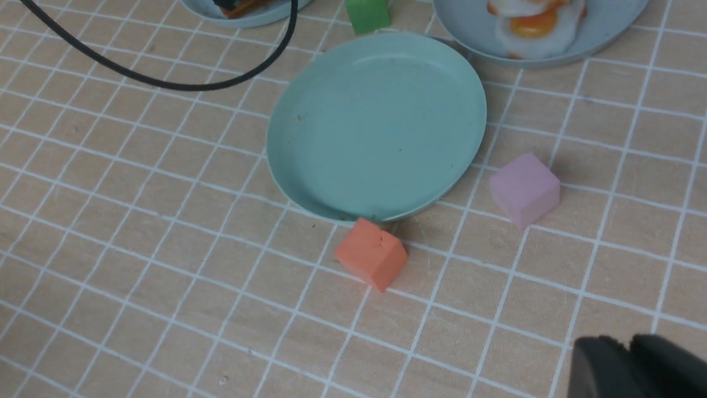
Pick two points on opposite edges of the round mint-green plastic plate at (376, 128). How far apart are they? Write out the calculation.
Actual size ≈ 18.6 cm
Opposite edges: (268, 127), (484, 127)
Size in the image = 484 − 268 = 216 px
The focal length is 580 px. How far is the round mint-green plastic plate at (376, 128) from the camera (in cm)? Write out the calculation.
Distance from the camera = focal length × actual size ÷ size in the image = 580 × 18.6 ÷ 216 = 49.9 cm
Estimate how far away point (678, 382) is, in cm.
9.2
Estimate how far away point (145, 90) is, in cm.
58.7
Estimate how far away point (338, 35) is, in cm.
55.7
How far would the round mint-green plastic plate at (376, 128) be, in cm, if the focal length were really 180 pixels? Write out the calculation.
Distance from the camera = focal length × actual size ÷ size in the image = 180 × 18.6 ÷ 216 = 15.5 cm
